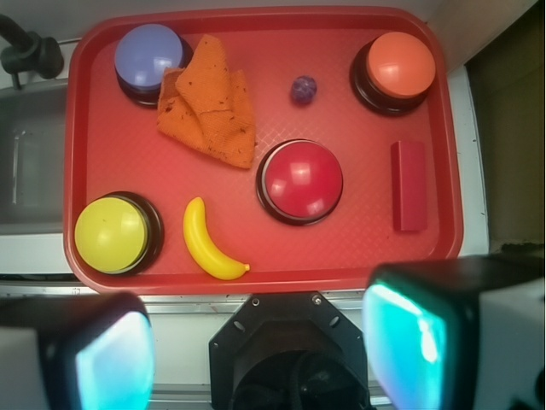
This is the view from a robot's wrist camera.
### how far apart the red tray at (341, 257) and point (238, 196)
In cm, please.
around 12.4 centimetres

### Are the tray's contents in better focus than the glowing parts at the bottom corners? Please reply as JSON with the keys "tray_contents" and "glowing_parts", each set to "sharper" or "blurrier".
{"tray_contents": "sharper", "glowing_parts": "blurrier"}

### What distance separates the red tray at (341, 257) from the camera in cm?
around 28.8 centimetres

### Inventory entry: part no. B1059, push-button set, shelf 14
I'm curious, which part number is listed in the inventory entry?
B1059

### how far away is the tiny dark purple ball at (303, 90) from the camera in this shot
In cm, please.
around 27.8 centimetres

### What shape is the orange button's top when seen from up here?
Round

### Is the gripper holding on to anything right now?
No, nothing

